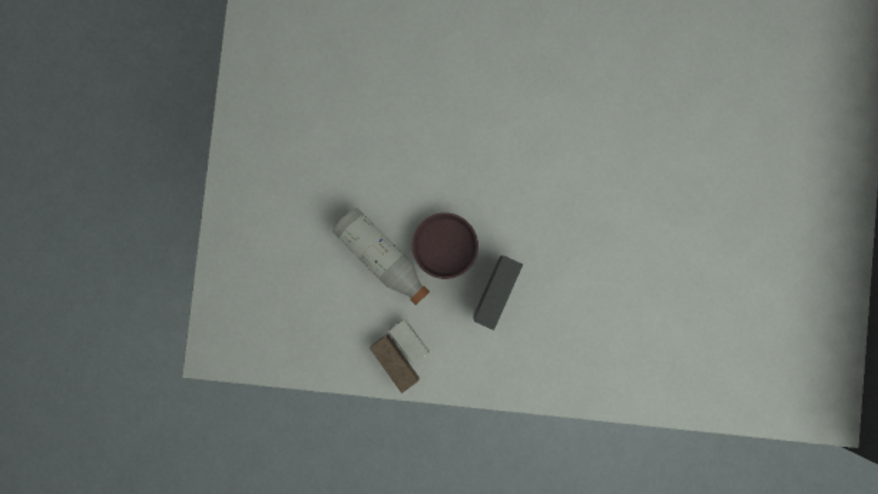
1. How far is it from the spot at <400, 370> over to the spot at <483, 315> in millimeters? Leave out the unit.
157
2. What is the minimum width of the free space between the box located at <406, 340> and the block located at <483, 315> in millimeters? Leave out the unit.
86
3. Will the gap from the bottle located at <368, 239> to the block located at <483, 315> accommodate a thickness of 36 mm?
yes
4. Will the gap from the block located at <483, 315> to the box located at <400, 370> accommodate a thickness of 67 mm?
yes
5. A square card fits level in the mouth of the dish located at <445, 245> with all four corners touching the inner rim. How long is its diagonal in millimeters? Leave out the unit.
93
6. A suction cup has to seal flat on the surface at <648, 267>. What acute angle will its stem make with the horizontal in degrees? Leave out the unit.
90
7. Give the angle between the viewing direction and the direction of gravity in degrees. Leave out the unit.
3
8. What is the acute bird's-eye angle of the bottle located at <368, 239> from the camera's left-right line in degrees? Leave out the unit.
45
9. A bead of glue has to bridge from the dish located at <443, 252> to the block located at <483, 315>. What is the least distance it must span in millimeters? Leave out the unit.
33
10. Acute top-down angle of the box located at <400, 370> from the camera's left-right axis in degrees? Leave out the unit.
54
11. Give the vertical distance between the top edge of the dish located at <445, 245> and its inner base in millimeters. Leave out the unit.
24
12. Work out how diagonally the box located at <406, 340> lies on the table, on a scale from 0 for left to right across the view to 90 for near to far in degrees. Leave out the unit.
53
